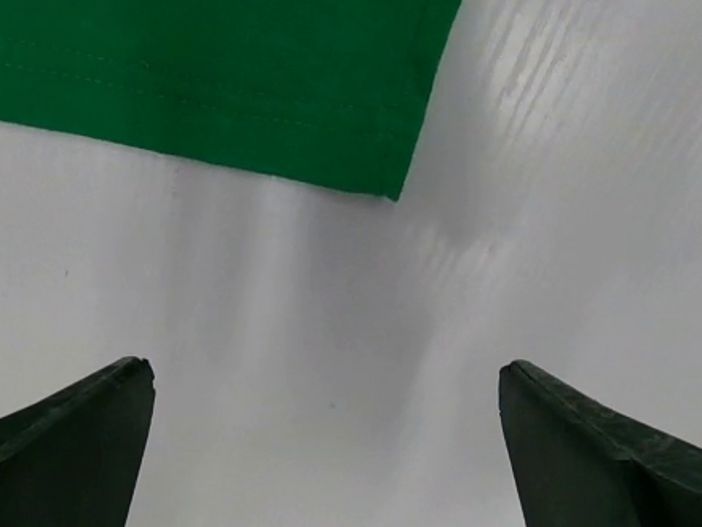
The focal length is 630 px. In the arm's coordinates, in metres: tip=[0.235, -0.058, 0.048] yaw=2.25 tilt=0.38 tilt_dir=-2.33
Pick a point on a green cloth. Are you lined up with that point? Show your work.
Green cloth: at (248, 37)
Going straight down, the gripper lands at: (338, 286)
Offset right in the image ≈ -0.020 m
Offset up in the image ≈ 0.070 m
Image right, in the arm's axes = (cos(yaw), sin(yaw)) = (cos(2.25), sin(2.25)) = (-0.628, 0.778)
Image up, in the arm's axes = (-sin(yaw), cos(yaw)) = (-0.778, -0.628)
Move = offset right · image right + offset up · image up = -0.020 · (-0.628, 0.778) + 0.070 · (-0.778, -0.628) = (-0.042, -0.060) m
New position = tip + move = (0.235, -0.058) + (-0.042, -0.060) = (0.193, -0.118) m
Distance to move = √((-0.042)² + (-0.060)²) = 0.073 m
Lined up (within 0.02 m)? 0.073 ≥ 0.02, so no
